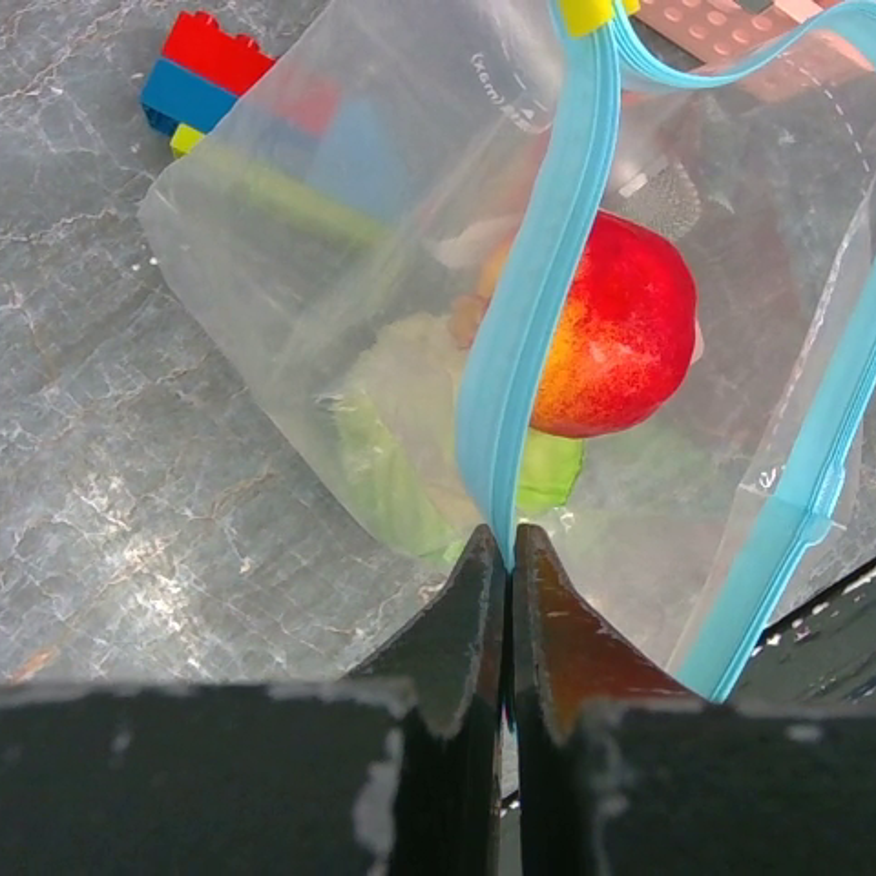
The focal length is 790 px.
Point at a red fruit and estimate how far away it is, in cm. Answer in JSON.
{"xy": [619, 356], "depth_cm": 23.0}
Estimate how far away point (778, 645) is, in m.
0.427
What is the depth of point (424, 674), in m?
0.083
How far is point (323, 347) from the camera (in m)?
0.335
